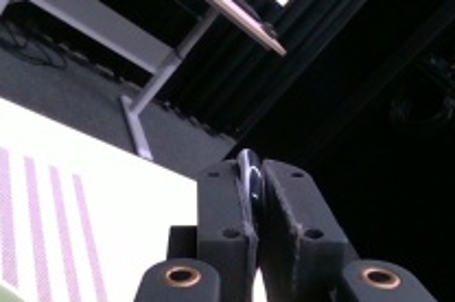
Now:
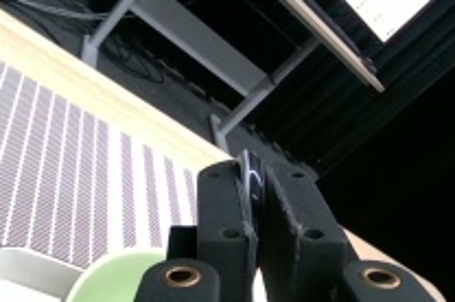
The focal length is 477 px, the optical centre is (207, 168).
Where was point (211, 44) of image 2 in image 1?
[109, 23]
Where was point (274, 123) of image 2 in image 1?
[188, 97]
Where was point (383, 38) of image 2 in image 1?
[282, 2]
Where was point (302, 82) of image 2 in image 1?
[210, 53]
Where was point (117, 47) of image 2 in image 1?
[10, 34]
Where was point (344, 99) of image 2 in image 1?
[253, 66]
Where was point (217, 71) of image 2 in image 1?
[120, 50]
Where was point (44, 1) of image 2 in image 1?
out of view
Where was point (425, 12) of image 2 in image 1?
out of view
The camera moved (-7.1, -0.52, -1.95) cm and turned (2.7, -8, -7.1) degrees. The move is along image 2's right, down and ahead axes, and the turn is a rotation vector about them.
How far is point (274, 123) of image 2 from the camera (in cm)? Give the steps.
Match in image 1: (188, 97)
Lens distortion: small
With the camera's turn undone = (188, 97) rotated by (-2.7, 8, 7.1) degrees = (262, 122)
Parallax in x = 262 - 274 = -12 px
Pixels from centre = 262 - 207 = 55 px
Depth = (focal length * move right - pixels from centre * move ahead) / parallax = (477 * (-7.1) - 55 * (-1.95)) / (-12) = (-3386.7 - (-107.25)) / (-12) = -3279.45 / (-12) = 273.3 cm
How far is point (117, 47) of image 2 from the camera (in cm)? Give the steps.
Match in image 1: (10, 34)
Lens distortion: small
With the camera's turn undone = (10, 34) rotated by (-2.7, 8, 7.1) degrees = (101, 45)
Parallax in x = 101 - 117 = -16 px
Pixels from centre = 101 - 207 = -106 px
Depth = (focal length * move right - pixels from centre * move ahead) / parallax = (477 * (-7.1) - (-106) * (-1.95)) / (-16) = (-3386.7 - 206.7) / (-16) = -3593.4 / (-16) = 224.6 cm
